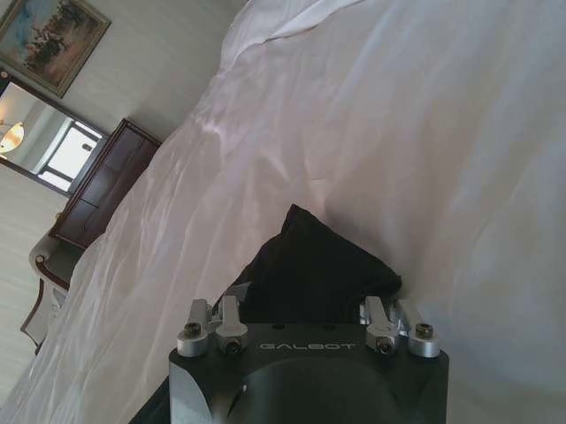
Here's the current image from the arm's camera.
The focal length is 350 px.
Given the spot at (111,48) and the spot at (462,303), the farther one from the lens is the spot at (111,48).
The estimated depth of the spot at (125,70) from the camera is 309.8 centimeters.
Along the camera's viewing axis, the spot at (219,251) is 37.5 centimeters out.
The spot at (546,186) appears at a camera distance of 14.8 centimeters.
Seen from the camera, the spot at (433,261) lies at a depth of 17.7 centimeters.
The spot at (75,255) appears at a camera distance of 306.9 centimeters.
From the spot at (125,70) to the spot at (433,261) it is 353.1 centimeters.
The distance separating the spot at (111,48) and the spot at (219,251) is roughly 335.3 centimeters.
